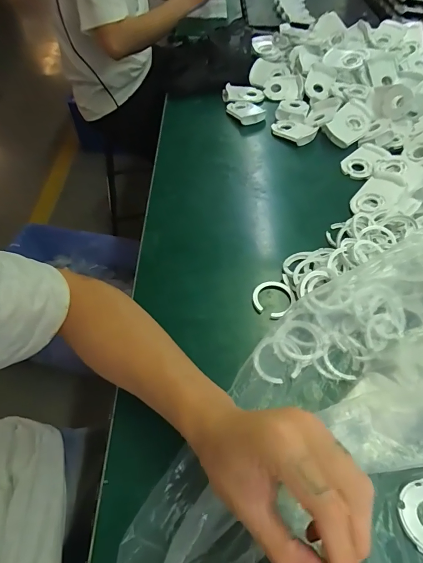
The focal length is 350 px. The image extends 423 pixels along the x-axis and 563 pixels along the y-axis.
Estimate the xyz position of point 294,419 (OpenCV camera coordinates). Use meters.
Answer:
(0.050, 0.084, 0.214)

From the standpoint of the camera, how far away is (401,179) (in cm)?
52.3

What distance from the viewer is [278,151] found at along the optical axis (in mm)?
645

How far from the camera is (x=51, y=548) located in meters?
0.393

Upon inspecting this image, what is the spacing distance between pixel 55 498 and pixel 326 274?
0.421 meters

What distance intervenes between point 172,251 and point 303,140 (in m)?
0.362

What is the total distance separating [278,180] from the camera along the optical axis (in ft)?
1.906

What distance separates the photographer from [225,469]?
0.740 ft

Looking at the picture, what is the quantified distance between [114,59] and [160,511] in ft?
3.809

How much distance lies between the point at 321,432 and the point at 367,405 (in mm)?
132

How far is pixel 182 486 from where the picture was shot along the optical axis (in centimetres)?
30.3

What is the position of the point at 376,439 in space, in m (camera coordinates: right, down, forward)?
(0.143, 0.138, 0.308)

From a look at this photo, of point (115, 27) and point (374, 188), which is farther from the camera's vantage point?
point (115, 27)

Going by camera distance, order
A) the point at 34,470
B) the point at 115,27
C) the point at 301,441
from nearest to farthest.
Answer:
the point at 301,441, the point at 34,470, the point at 115,27

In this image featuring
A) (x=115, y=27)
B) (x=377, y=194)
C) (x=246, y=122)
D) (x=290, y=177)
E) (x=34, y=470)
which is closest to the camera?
(x=34, y=470)

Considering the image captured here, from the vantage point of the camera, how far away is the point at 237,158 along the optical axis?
618 millimetres

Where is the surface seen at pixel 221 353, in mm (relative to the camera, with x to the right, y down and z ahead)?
(11, 81, 398)

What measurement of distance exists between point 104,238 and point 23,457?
966 mm

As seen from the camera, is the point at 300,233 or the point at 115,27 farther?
the point at 115,27

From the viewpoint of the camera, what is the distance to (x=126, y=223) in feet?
5.937

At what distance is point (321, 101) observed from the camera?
27.94 inches

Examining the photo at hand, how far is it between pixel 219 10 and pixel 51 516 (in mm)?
1373

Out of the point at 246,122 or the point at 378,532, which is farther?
the point at 246,122
